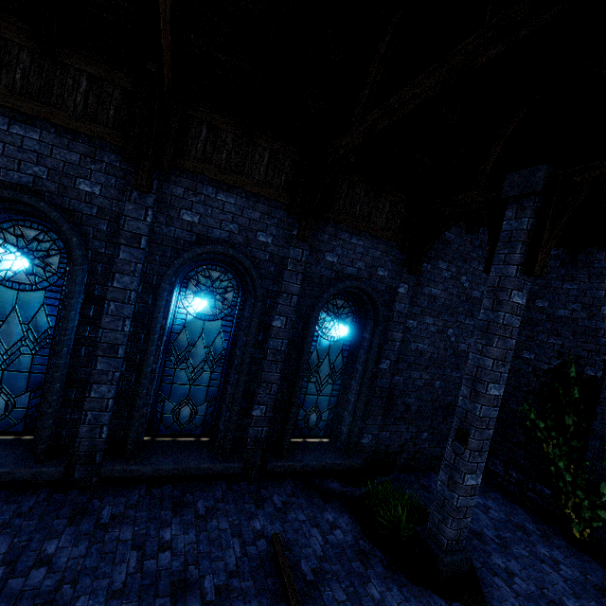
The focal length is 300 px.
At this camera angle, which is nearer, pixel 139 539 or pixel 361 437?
pixel 139 539

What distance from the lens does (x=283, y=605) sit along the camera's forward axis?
4.16 m

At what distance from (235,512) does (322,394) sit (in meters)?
3.05

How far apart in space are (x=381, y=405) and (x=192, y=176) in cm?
668

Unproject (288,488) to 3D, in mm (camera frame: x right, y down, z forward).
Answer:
(-321, 4050, 6629)

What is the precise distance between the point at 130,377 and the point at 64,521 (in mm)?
2240

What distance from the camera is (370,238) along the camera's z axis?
7.05 m

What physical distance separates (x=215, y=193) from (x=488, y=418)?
621 cm

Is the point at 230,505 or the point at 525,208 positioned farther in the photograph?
the point at 230,505

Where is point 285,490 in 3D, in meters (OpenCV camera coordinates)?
(-0.38, 4.04, 6.54)

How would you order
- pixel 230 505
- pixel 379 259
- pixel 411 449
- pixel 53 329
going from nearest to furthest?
pixel 53 329 → pixel 230 505 → pixel 379 259 → pixel 411 449

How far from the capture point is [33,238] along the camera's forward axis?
5.01 metres

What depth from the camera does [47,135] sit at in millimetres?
4621

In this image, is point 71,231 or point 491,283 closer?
point 71,231

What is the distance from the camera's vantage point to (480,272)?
8578 mm

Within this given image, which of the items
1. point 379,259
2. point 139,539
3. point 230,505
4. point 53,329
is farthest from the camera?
point 379,259

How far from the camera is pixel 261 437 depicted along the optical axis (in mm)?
6535

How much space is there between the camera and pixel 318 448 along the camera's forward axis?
730 cm

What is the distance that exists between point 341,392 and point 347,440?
113 cm

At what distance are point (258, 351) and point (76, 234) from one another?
3728 millimetres

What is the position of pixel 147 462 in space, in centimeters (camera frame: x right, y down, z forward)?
(-282, 289, 548)

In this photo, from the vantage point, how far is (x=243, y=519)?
5.49m

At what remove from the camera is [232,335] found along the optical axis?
6.48 m
